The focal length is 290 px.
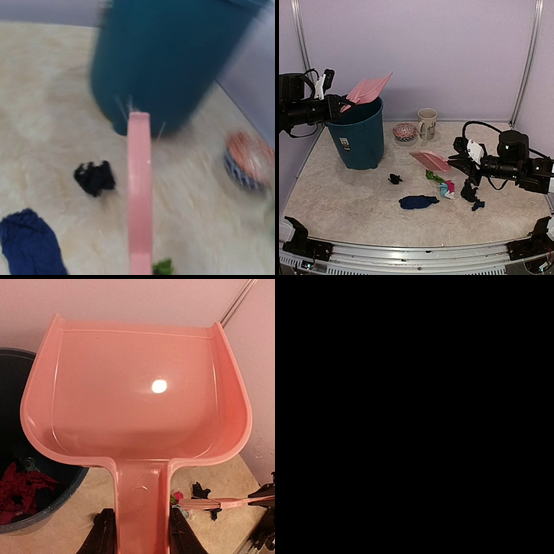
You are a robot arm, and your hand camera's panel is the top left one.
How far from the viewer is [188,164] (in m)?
0.495

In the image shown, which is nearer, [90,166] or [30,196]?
[30,196]

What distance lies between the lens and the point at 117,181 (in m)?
0.415

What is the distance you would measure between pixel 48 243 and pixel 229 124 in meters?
0.468

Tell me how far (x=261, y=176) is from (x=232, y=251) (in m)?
0.147

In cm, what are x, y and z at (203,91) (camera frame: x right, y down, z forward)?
(9.8, -6.9, 43.0)

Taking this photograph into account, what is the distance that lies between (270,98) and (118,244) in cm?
50.2

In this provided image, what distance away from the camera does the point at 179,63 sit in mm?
371

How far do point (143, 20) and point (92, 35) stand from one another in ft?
1.281

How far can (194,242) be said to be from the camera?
389 mm

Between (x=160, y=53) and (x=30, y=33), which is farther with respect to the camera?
(x=30, y=33)

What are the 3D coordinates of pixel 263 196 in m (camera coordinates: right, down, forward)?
(0.231, 0.108, 0.507)

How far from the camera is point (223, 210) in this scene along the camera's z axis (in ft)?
1.475

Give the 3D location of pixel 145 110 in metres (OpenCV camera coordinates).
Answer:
(0.012, -0.041, 0.435)

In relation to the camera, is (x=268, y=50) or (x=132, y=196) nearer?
(x=132, y=196)

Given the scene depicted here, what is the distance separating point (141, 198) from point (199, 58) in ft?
0.971

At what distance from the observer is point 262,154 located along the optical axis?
0.524 m

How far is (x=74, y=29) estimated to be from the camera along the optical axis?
694 millimetres

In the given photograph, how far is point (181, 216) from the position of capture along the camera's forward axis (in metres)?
0.413

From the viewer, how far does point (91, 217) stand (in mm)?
360

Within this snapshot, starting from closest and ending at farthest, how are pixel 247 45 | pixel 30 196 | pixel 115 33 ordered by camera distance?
pixel 30 196
pixel 115 33
pixel 247 45

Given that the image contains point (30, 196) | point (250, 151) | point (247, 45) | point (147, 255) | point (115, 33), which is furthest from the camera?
point (247, 45)

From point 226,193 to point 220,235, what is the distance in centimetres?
8.9
